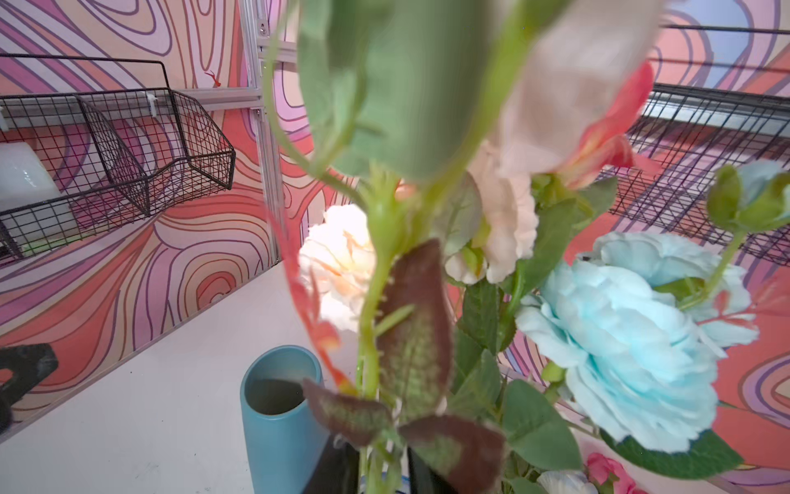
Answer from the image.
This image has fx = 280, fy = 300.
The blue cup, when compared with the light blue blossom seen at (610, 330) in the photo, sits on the left.
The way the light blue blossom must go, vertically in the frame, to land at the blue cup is down.
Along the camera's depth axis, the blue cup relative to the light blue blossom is farther.
